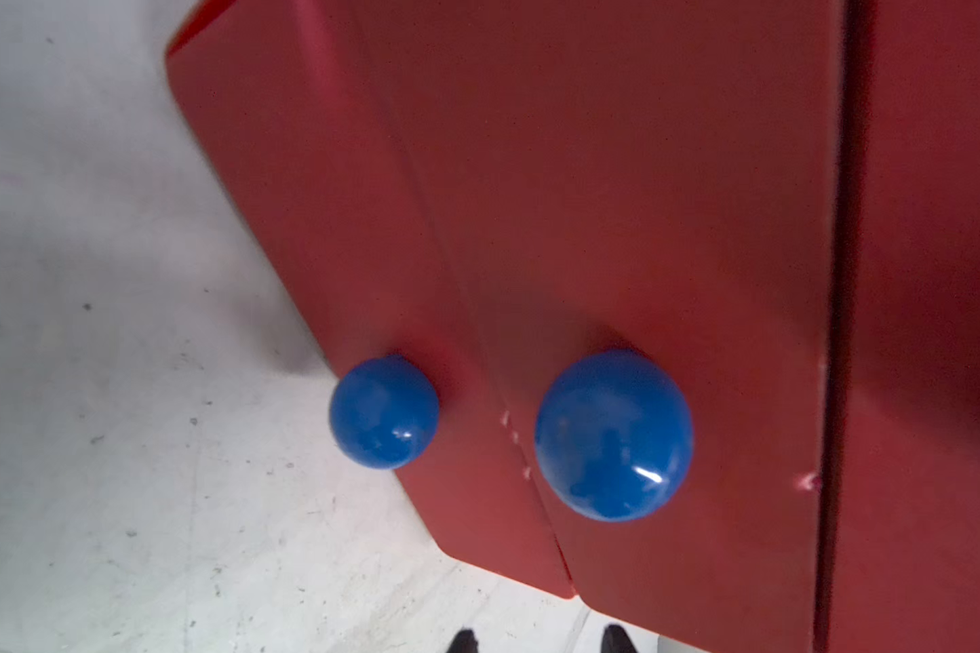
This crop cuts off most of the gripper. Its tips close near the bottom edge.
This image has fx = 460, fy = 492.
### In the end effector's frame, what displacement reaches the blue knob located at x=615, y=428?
Right 0.017 metres, up 0.045 metres, forward 0.007 metres.

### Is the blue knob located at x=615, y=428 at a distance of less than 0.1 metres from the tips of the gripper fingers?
Yes.

